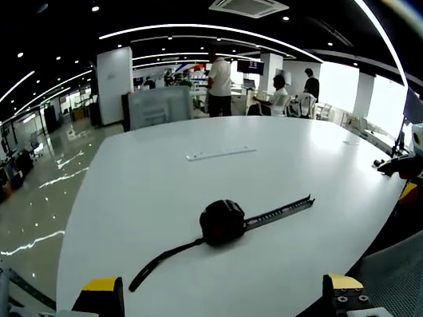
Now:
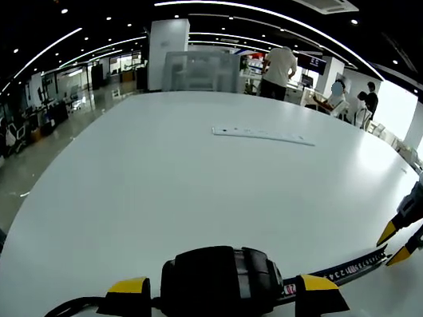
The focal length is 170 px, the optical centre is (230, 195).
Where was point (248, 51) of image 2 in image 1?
[189, 65]
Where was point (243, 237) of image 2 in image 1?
hidden
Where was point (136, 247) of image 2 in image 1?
[176, 225]
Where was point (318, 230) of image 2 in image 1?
[262, 197]
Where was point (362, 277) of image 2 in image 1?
[296, 214]
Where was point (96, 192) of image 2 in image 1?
[133, 209]
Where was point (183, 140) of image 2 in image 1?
[172, 168]
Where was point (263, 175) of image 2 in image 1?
[226, 177]
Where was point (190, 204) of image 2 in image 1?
[193, 200]
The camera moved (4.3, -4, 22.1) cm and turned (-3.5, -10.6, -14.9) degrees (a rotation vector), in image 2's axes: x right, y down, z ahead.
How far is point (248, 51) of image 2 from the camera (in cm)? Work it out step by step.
Match in image 1: (189, 65)
Lens distortion: too large to triangulate
Estimated depth ≈ 447.2 cm
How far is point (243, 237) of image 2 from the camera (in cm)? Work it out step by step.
Match in image 1: hidden, so can't triangulate
Estimated depth ≈ 19.9 cm
